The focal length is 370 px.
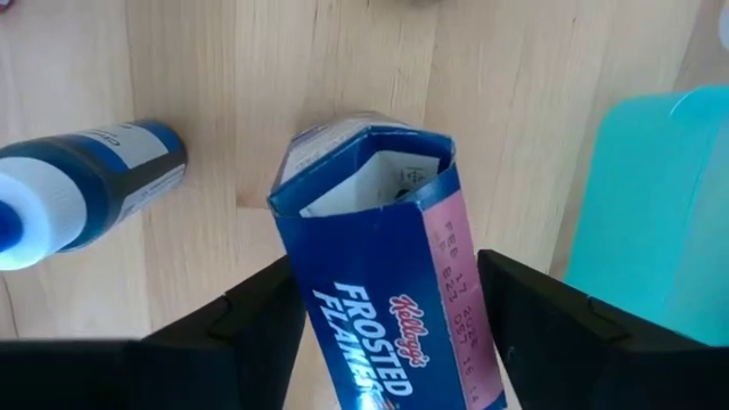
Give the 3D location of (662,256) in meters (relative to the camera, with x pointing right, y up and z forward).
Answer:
(0.132, -0.024, 0.161)

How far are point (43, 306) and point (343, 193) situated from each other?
21.6 cm

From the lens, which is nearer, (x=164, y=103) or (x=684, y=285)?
(x=164, y=103)

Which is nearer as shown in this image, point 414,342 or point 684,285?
point 414,342

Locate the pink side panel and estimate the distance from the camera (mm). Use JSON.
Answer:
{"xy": [466, 284], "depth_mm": 79}

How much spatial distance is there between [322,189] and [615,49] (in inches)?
7.98

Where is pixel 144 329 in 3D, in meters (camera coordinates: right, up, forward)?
(-0.124, -0.072, 0.207)

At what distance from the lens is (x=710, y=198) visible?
231 millimetres

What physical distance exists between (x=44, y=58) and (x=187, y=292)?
0.128m

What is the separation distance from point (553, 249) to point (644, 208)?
0.062m

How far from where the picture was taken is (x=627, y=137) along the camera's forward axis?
7.27 inches

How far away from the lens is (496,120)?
0.649ft

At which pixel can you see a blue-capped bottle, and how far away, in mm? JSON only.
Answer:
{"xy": [80, 187], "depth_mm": 103}

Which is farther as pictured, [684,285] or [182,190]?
[684,285]

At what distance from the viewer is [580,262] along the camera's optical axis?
0.218 m

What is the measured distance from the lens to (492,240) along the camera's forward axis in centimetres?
22.0

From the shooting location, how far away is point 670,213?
6.23 inches

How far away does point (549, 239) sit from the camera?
0.736 ft

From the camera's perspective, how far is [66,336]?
20.3 centimetres
